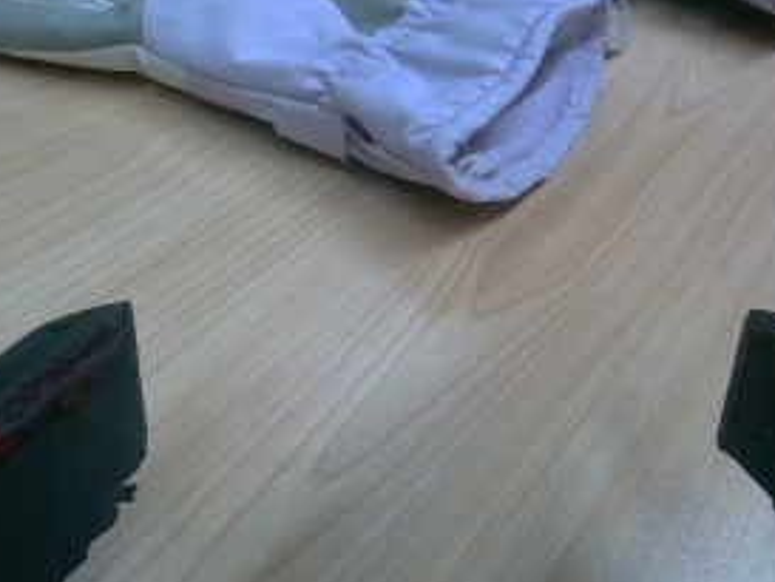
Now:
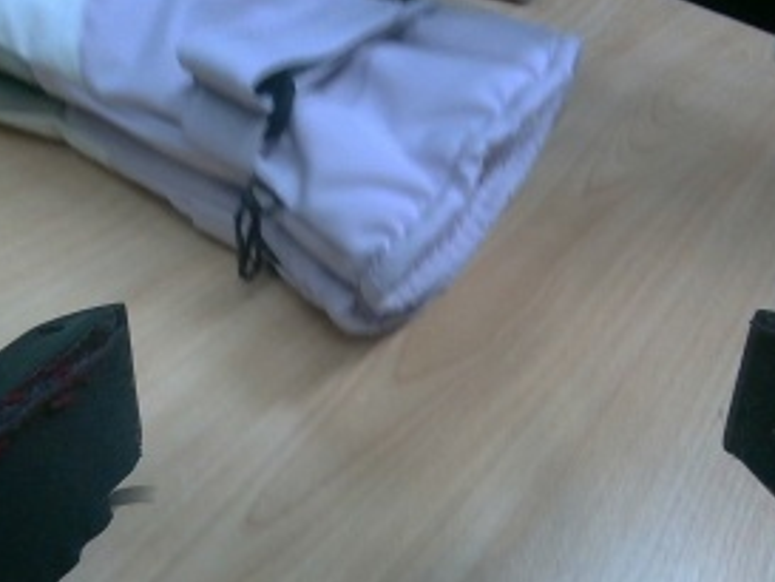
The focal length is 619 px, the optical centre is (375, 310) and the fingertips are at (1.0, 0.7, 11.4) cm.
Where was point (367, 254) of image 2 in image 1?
[418, 145]
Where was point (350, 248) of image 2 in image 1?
[406, 145]
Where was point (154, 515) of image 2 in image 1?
[212, 470]
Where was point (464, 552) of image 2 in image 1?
[576, 498]
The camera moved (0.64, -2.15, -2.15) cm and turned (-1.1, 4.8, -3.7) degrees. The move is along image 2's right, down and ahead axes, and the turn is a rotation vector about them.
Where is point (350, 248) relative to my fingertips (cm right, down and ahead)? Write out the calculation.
In image 1: (406, 145)
Lens distortion: small
Without the rotation = (406, 145) rotated by (1.1, -4.8, 3.7) degrees = (365, 133)
Parallax in y = 133 − 248 = -115 px
Pixels from centre = 133 − 310 = -177 px
Depth = (focal length × move down − pixels from centre × move ahead) ÷ parallax = (619 × (-2.15) − (-177) × (-2.15)) ÷ (-115) = (-1330.85 − 380.55) ÷ (-115) = -1711.4 ÷ (-115) = 14.9 cm
Right of the camera = (x − centre x) × depth ÷ focal length = (350 − 375) × 14.9 ÷ 619 = -0.6 cm
Down from the camera = (y − centre y) × depth ÷ focal length = (248 − 310) × 14.9 ÷ 619 = -1.5 cm
Offset = (right, down, depth) − fingertips = (-0.6, -1.5, 14.9) − (1.0, 0.7, 11.4) = (-1.6, -2.2, 3.5) cm
Between the fingers? no
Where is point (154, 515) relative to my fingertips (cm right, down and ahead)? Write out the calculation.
In image 1: (212, 470)
Lens distortion: small
Without the rotation = (212, 470) rotated by (1.1, -4.8, 3.7) degrees = (146, 449)
Parallax in y = 449 − 515 = -66 px
Pixels from centre = 449 − 310 = 139 px
Depth = (focal length × move down − pixels from centre × move ahead) ÷ parallax = (619 × (-2.15) − 139 × (-2.15)) ÷ (-66) = (-1330.85 − (-298.85)) ÷ (-66) = -1032 ÷ (-66) = 15.6 cm
Right of the camera = (x − centre x) × depth ÷ focal length = (154 − 375) × 15.6 ÷ 619 = -5.6 cm
Down from the camera = (y − centre y) × depth ÷ focal length = (515 − 310) × 15.6 ÷ 619 = 5.2 cm
Offset = (right, down, depth) − fingertips = (-5.6, 5.2, 15.6) − (1.0, 0.7, 11.4) = (-6.6, 4.5, 4.2) cm
Between the fingers? no
